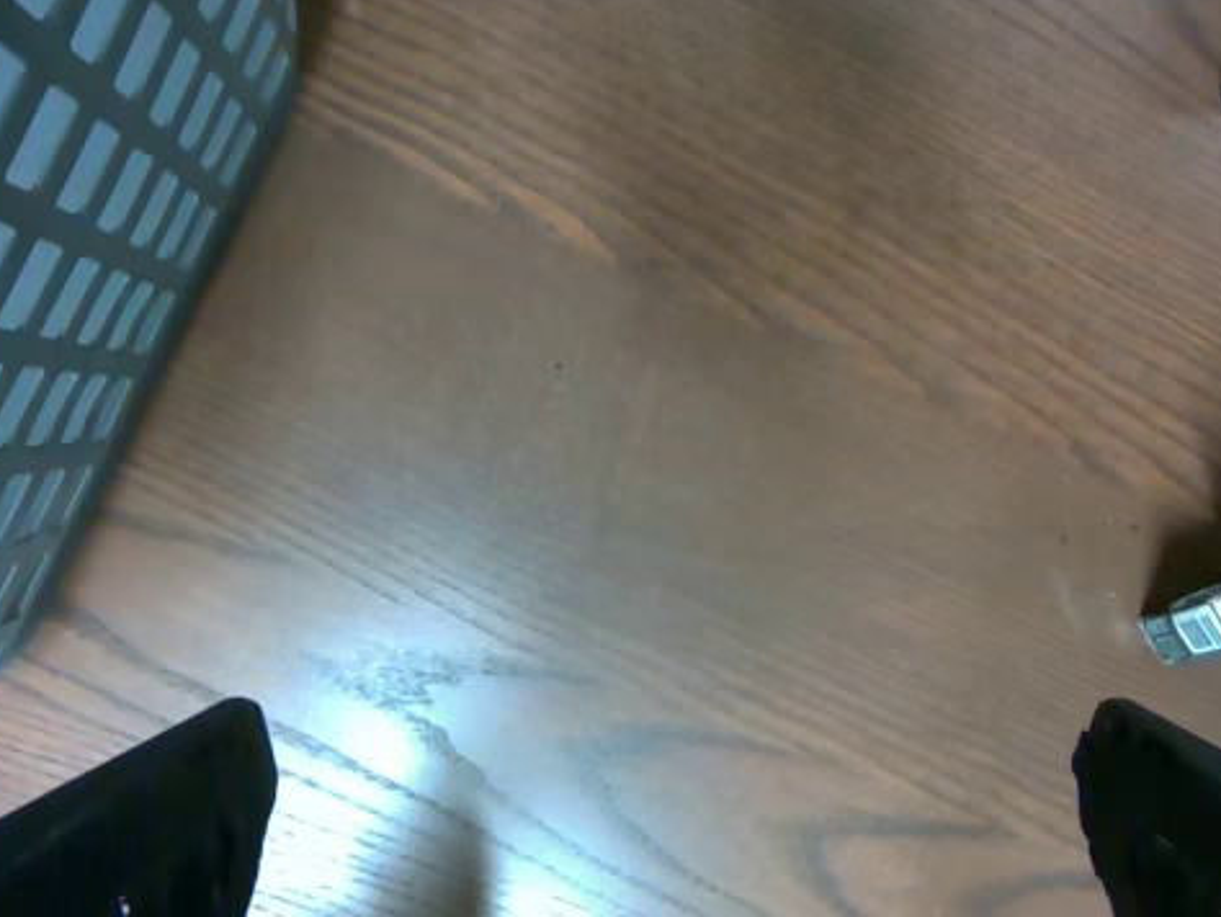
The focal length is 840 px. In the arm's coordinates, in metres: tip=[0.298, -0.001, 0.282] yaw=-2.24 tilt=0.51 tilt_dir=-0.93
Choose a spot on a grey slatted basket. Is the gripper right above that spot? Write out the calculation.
Grey slatted basket: pixel (63, 117)
Where the gripper would land: (572, 549)
Offset right in the image ≈ -0.138 m
Offset up in the image ≈ 0.124 m
Image right, in the arm's axes = (cos(yaw), sin(yaw)) = (cos(-2.24), sin(-2.24)) = (-0.620, -0.784)
Image up, in the arm's axes = (-sin(yaw), cos(yaw)) = (0.784, -0.620)
Move = offset right · image right + offset up · image up = -0.138 · (-0.620, -0.784) + 0.124 · (0.784, -0.620) = (0.183, 0.031) m
New position = tip + move = (0.298, -0.001) + (0.183, 0.031) = (0.481, 0.030) m
Length of the move = √(0.183² + 0.031²) = 0.186 m
Lined up (within 0.02 m)? 0.186 ≥ 0.02, so no
